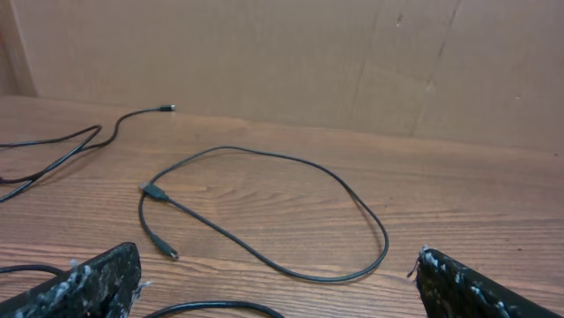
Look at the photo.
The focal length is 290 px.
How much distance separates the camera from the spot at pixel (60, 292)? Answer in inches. Close to 2.5 in.
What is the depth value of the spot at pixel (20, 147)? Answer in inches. Around 17.1 in.
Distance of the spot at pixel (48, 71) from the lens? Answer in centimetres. 57.6 cm from the camera.
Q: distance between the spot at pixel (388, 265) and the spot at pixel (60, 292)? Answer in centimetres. approx 31.3 cm
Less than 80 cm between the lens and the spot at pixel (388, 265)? Yes
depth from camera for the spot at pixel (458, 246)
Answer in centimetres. I'd estimate 35.1 cm.
